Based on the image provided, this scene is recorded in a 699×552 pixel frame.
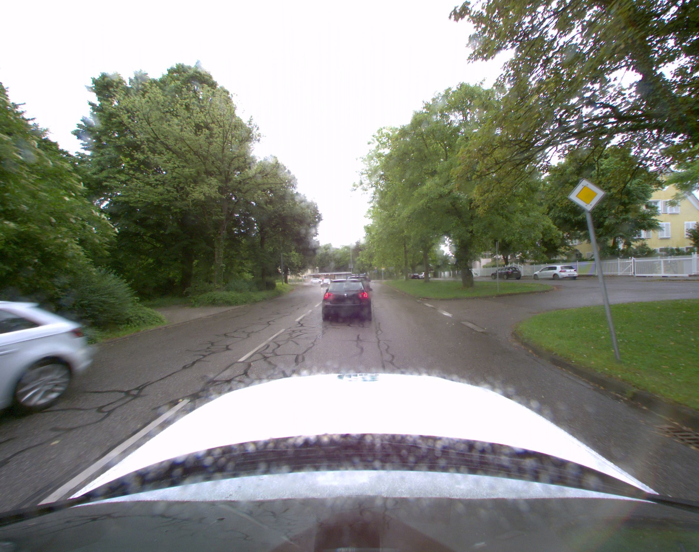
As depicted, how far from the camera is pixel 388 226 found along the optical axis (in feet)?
100

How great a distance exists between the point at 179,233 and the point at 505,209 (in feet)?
68.7

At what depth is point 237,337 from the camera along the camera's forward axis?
681cm

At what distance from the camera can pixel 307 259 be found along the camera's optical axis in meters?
56.9

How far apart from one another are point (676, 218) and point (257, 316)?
5049 centimetres

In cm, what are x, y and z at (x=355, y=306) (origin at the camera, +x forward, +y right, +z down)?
(852, 3, 102)

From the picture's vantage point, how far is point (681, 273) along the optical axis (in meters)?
19.9

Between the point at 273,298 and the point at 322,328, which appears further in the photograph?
the point at 273,298

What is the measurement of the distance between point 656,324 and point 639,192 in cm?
2654

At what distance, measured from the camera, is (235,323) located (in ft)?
30.5

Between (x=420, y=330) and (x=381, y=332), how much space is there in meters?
1.14

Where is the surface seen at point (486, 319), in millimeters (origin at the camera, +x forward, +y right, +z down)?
(8512, 4312, 1455)

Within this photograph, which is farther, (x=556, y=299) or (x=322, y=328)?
(x=556, y=299)

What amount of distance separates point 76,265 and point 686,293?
19.8 metres

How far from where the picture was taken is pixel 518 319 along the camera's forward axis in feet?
26.6

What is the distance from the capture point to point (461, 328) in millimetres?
7531

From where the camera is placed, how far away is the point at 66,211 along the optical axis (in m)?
5.78

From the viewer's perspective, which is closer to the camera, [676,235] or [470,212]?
[470,212]

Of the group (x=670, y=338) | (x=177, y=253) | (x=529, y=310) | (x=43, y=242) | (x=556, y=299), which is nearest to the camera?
(x=670, y=338)

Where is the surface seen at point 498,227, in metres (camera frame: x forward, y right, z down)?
(15.03, 8.29, -2.68)

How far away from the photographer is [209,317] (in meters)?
11.4

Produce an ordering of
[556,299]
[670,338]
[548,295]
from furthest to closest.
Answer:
[548,295] > [556,299] > [670,338]

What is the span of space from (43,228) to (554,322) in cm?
1176
